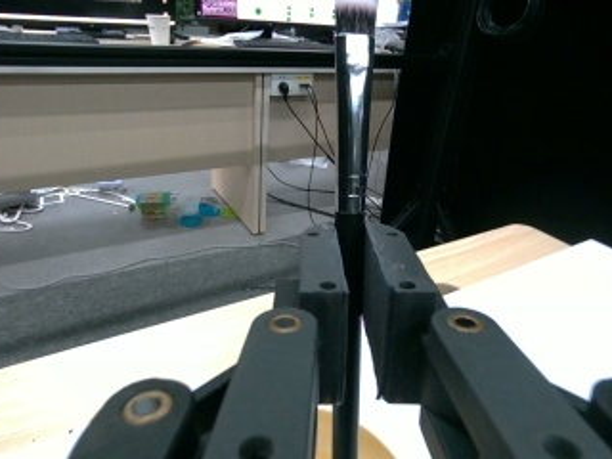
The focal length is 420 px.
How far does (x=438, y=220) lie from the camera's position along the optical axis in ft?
4.636

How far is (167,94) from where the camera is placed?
1.346 meters

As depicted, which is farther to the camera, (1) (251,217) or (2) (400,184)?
(1) (251,217)

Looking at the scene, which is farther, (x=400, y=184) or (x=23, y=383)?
(x=400, y=184)

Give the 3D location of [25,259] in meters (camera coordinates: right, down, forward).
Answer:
(-1.036, 0.110, 1.550)

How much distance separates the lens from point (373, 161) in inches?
70.53

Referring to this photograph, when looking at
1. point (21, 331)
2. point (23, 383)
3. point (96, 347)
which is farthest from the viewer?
point (21, 331)

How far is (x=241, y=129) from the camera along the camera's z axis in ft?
4.947

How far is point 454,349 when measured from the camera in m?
0.064

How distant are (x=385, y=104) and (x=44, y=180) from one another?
1.246 m

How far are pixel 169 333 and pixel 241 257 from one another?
127.1 cm

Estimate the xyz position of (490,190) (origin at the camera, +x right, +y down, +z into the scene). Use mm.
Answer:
(539, -115, 1198)

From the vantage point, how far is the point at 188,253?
64.38 inches

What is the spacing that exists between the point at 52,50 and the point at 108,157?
593 millimetres

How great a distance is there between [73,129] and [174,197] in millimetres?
748

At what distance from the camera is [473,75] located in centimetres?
118.4

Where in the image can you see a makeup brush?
(350, 173)

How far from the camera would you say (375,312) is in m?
0.087
